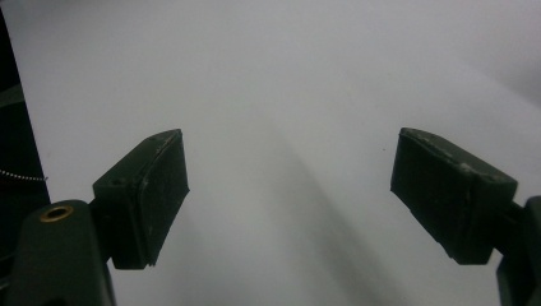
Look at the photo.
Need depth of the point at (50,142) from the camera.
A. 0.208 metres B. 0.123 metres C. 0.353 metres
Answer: A
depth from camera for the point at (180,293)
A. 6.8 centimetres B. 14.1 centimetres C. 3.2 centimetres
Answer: B
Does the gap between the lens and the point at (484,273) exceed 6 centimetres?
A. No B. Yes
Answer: B
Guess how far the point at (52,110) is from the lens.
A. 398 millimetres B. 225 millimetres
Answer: B
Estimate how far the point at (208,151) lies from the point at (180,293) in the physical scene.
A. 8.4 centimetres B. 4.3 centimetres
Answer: A
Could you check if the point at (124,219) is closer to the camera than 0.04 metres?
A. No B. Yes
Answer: A
